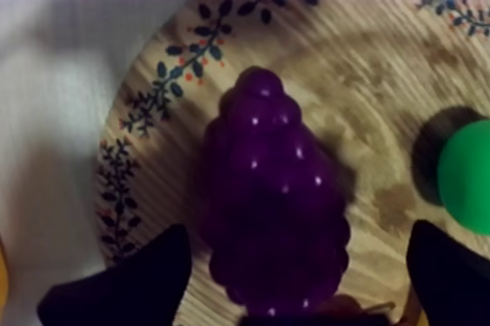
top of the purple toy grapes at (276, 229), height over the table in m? 0.051 meters
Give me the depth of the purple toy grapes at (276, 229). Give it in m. 0.139 meters
